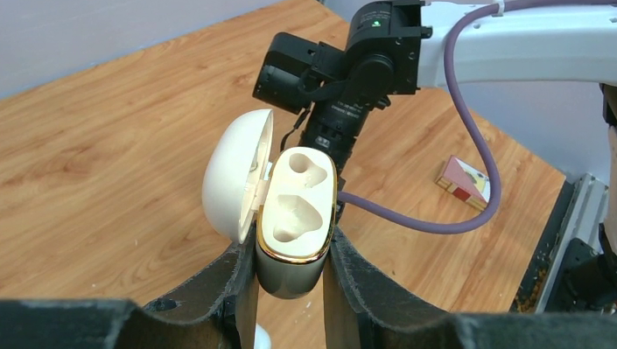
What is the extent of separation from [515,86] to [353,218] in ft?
1.623

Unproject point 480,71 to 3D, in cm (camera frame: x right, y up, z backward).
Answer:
(14.3, 8.6, -32.2)

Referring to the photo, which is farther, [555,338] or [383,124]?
[383,124]

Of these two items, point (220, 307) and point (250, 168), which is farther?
point (250, 168)

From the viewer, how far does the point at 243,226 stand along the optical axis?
0.360 feet

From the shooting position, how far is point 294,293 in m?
0.112

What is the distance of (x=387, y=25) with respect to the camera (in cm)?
32.0

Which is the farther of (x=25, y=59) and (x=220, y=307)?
(x=25, y=59)

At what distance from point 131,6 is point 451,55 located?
50.5cm

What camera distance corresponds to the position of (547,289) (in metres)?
0.575

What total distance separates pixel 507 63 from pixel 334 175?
25.8cm

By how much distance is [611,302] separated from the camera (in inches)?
21.80

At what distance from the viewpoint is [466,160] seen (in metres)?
0.712

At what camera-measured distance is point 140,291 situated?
0.410m

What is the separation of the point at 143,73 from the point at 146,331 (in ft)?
2.152

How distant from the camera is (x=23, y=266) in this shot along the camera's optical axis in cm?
39.0

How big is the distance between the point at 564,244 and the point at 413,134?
0.314 metres

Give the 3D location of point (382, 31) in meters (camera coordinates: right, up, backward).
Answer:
(0.060, 0.116, -0.314)

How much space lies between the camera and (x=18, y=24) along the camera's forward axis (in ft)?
1.548

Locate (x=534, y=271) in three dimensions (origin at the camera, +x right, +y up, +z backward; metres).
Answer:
(0.354, -0.153, -0.595)

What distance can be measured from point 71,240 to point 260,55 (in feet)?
1.537

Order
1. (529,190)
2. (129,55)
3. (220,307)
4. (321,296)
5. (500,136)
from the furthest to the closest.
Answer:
(500,136), (529,190), (129,55), (321,296), (220,307)

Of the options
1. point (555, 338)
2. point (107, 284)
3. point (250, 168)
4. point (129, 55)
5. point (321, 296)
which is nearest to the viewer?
point (555, 338)
